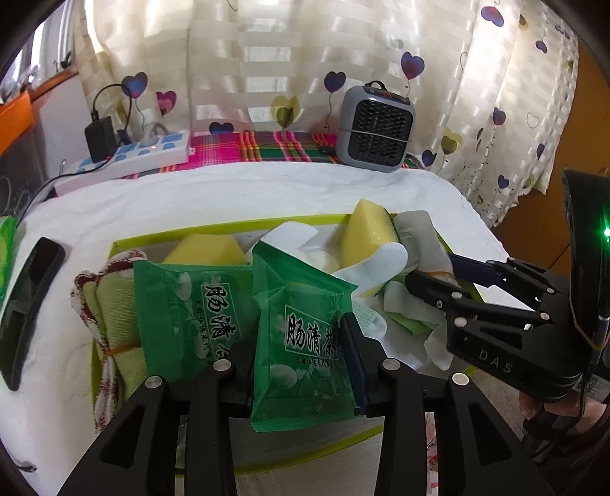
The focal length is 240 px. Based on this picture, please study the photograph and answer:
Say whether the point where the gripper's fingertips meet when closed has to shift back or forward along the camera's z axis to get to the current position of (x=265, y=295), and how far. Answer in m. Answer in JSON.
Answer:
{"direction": "back", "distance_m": 0.045}

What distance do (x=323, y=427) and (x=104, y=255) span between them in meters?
0.223

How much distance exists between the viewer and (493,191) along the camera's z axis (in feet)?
2.007

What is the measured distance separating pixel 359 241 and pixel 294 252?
4.6 cm

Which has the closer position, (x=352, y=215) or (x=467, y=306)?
(x=467, y=306)

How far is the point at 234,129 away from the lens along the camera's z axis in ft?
1.219

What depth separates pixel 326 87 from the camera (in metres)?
0.334

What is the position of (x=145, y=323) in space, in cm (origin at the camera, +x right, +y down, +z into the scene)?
(-6.5, 2.6, 7.7)

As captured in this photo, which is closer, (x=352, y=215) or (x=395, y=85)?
(x=352, y=215)

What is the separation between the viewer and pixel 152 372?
0.074 metres

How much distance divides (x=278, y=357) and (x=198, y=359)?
0.133 feet

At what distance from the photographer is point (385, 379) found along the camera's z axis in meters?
0.070

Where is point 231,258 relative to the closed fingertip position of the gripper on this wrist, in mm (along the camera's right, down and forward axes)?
(-44, -35, 9)

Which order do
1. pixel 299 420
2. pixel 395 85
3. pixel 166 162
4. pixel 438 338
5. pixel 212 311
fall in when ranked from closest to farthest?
1. pixel 299 420
2. pixel 212 311
3. pixel 438 338
4. pixel 166 162
5. pixel 395 85

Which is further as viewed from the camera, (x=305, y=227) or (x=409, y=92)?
(x=409, y=92)

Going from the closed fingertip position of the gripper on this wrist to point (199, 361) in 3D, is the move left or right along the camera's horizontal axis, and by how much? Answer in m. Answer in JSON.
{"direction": "left", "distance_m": 0.046}

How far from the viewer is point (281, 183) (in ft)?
0.869

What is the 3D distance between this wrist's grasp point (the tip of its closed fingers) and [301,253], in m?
0.047

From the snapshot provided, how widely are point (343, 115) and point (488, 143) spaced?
0.658m

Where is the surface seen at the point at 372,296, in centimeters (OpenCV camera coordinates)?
(5.3, 2.9, 17.4)

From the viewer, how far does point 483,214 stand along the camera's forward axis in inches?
27.22

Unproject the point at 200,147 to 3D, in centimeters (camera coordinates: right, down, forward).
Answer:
(-17.4, -18.8, 33.4)

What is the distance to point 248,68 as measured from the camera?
0.933ft

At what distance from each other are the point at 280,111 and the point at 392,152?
21.7 cm

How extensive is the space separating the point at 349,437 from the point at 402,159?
1.216 ft

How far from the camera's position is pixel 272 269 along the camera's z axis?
3.71 inches

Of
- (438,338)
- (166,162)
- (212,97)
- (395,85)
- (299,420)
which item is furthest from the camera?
(395,85)
